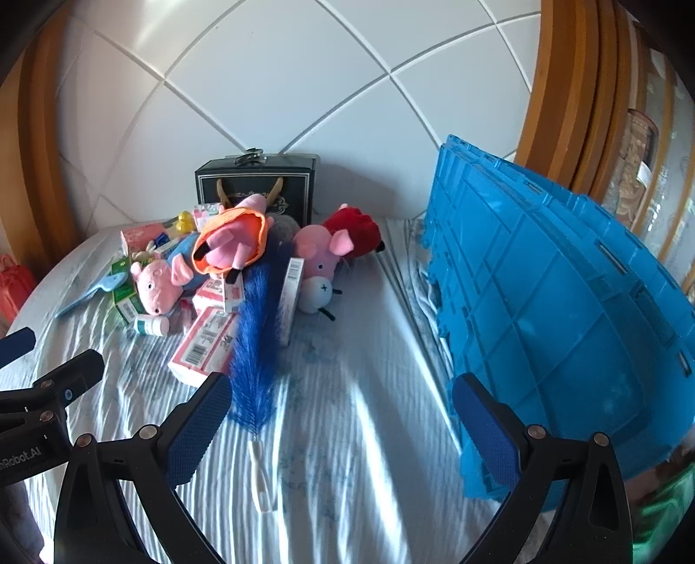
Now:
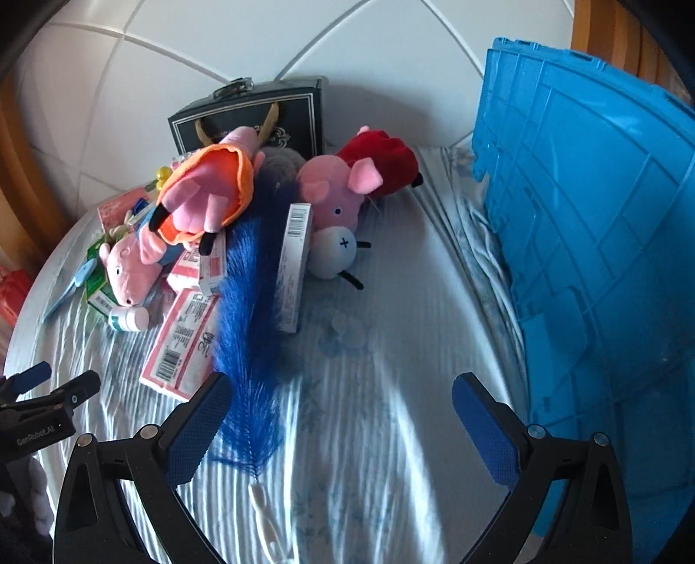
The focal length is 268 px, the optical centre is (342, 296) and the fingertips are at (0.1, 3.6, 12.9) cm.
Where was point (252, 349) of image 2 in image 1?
[260, 348]
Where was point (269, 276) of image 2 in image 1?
[274, 303]
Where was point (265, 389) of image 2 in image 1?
[266, 377]
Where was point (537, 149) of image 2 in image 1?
[454, 225]
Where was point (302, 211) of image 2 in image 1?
[298, 263]
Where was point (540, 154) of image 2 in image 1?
[455, 228]
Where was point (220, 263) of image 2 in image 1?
[239, 291]
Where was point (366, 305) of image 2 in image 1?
[336, 331]
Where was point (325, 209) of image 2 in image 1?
[312, 264]
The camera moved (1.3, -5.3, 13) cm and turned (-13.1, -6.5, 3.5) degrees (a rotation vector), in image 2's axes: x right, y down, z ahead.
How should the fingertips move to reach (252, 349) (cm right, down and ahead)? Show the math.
Same point in image 1: (260, 348)
Lens distortion: small
With the camera's turn undone = (260, 348) rotated by (13.1, 6.5, -3.5) degrees = (295, 289)
Disparity in y = 289 - 349 = -60 px
Pixels from centre = 289 - 296 = -7 px
Depth = (focal length × move down - pixels from centre × move ahead) / disparity = (268 × (-5.3) - (-7) × 13) / (-60) = (-1420.4 - (-91)) / (-60) = -1329.4 / (-60) = 22.2 cm
Right of the camera ≈ -7.9 cm
Down from the camera ≈ 4.6 cm
From the fingertips = (right, down, depth) - fingertips = (-7.9, 4.6, 22.2) - (0.1, 3.6, 12.9) = (-8.0, 1.0, 9.3) cm
Would the fingertips close on that exact spot? no
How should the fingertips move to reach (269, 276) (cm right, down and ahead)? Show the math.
Same point in image 1: (274, 303)
Lens distortion: small
With the camera's turn undone = (274, 303) rotated by (13.1, 6.5, -3.5) degrees = (303, 245)
Disparity in x = 303 - 269 = 34 px
Pixels from centre = 303 - 342 = -39 px
Depth = (focal length × move right - pixels from centre × move ahead) / disparity = (268 × 1.3 - (-39) × 13) / 34 = (348.4 - (-507)) / 34 = 855.4 / 34 = 25.2 cm
Right of the camera ≈ -7.0 cm
Down from the camera ≈ -1.9 cm
From the fingertips = (right, down, depth) - fingertips = (-7.0, -1.9, 25.2) - (0.1, 3.6, 12.9) = (-7.1, -5.5, 12.3) cm
Would the fingertips close on that exact spot? no
